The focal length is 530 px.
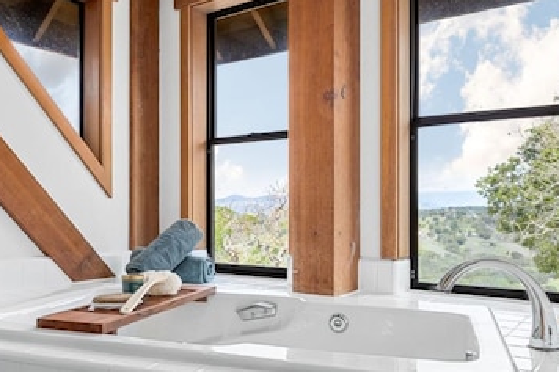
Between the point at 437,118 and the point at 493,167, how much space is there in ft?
1.01

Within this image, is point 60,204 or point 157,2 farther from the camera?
point 157,2

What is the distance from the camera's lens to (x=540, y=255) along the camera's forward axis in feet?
7.17

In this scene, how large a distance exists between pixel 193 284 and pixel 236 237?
0.65 meters

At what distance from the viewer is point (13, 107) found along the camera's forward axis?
2267 millimetres

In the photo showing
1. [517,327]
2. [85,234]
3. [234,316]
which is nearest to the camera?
[517,327]

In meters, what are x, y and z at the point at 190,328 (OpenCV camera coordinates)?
(-0.36, 0.58, 2.09)

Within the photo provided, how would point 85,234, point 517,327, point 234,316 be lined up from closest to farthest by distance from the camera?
point 517,327 < point 234,316 < point 85,234

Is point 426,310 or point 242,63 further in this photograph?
point 242,63

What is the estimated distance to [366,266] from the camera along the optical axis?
236 cm

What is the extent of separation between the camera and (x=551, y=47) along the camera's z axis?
2195 mm

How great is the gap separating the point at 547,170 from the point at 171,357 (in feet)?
5.46

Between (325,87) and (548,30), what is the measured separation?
86 centimetres

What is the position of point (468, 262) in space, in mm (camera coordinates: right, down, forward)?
(498, 208, 1478)

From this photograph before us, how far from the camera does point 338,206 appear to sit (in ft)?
7.42

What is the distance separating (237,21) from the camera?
9.79 feet

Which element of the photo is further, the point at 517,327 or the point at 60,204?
the point at 60,204

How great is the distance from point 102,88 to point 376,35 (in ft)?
4.59

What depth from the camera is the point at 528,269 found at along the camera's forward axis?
2197mm

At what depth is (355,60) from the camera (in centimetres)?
241

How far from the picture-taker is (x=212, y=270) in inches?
101

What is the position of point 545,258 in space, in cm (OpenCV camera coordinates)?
(102, 28, 218)

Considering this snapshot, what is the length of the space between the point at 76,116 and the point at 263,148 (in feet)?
3.33
